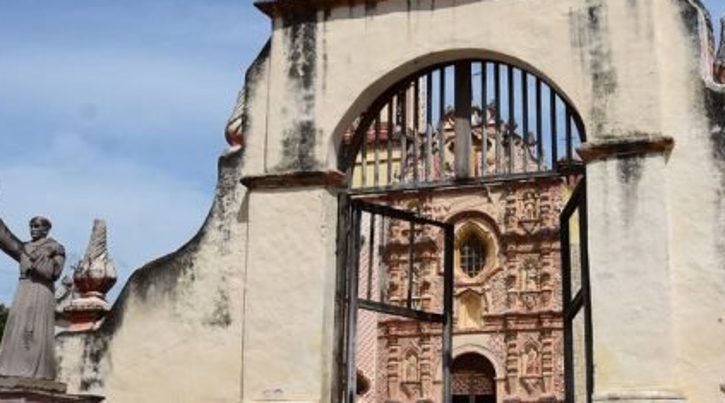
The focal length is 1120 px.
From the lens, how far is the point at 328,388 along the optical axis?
32.9ft

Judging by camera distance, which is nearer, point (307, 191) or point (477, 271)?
point (307, 191)

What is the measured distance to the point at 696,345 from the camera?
8788 millimetres

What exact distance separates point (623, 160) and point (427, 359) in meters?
19.7

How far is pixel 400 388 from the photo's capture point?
2842 centimetres

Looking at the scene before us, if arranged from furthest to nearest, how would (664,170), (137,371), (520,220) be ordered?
(520,220) → (137,371) → (664,170)

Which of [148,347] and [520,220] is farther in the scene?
[520,220]

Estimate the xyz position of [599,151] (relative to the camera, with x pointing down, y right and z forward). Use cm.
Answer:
(-42, 198, 927)

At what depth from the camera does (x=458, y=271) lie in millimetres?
29522

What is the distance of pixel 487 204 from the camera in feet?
95.7

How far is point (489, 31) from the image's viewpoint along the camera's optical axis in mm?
10014

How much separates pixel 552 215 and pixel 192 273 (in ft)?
62.2

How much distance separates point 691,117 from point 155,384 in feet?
18.2

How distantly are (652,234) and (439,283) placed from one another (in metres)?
20.5

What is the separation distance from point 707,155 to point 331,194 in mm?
3424

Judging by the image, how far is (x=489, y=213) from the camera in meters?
29.1

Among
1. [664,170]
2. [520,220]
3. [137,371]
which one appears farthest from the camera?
[520,220]

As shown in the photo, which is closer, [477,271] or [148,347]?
[148,347]

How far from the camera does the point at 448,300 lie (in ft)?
36.5

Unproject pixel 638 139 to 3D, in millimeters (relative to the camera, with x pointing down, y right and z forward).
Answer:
(-510, 2280, 9111)

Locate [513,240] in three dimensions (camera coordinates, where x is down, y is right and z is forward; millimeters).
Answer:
(1024, 3912, 28903)

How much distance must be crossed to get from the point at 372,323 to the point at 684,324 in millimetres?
19340

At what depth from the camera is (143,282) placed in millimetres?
11171
